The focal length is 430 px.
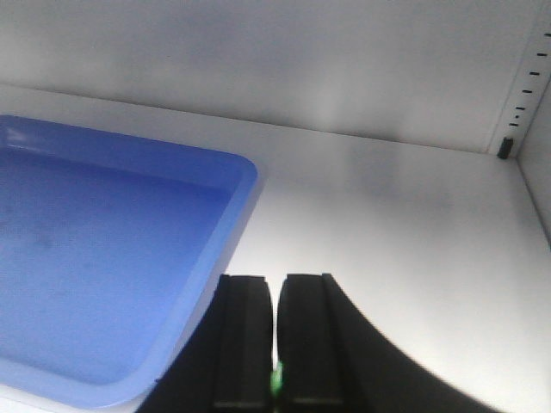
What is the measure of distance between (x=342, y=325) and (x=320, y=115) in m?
0.47

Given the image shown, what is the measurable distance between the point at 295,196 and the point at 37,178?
0.26m

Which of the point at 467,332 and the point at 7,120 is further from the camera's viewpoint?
the point at 7,120

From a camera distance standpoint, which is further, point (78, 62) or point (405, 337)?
point (78, 62)

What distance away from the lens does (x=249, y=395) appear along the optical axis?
0.07 meters

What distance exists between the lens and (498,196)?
1.453ft

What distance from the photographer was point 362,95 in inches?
20.06

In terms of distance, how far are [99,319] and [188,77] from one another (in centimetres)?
34.6

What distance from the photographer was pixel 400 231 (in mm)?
393

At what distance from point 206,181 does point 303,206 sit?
0.10 meters

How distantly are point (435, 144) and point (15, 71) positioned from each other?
0.58m

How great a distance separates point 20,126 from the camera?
466mm

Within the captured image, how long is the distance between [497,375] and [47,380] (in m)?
0.28

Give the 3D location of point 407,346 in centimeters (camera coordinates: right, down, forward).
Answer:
(9.2, 10.8, 29.8)

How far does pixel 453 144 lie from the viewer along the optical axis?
0.52 metres

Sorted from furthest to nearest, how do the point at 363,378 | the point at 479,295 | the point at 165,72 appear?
the point at 165,72
the point at 479,295
the point at 363,378

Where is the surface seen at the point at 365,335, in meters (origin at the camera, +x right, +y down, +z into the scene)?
(0.018, 0.030, 0.087)

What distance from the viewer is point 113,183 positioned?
427 mm

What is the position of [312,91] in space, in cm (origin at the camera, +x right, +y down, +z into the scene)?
(4.6, -12.3, 52.1)

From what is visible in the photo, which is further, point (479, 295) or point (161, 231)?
point (161, 231)

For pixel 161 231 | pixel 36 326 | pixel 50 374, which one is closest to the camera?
pixel 50 374

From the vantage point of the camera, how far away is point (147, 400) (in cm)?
6.7

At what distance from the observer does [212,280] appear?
337mm
